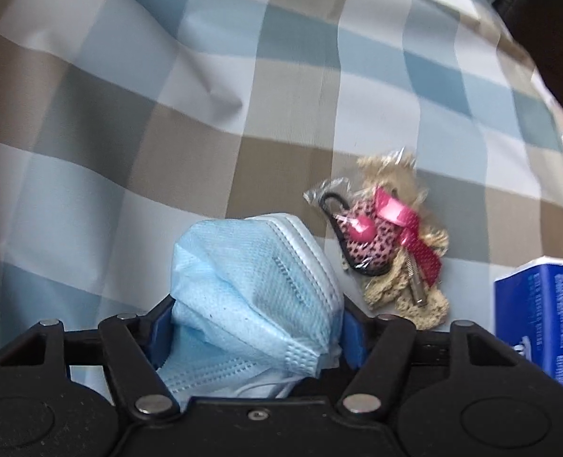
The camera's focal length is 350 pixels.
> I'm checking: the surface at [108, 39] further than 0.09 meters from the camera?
yes
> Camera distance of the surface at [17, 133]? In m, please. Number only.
0.146
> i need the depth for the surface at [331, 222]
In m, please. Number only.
0.197
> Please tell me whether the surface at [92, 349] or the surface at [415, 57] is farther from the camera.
surface at [415, 57]
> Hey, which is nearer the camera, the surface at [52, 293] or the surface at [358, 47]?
surface at [52, 293]
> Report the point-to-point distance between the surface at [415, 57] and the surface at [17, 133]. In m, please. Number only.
0.304
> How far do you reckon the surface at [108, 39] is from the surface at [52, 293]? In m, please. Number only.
0.154
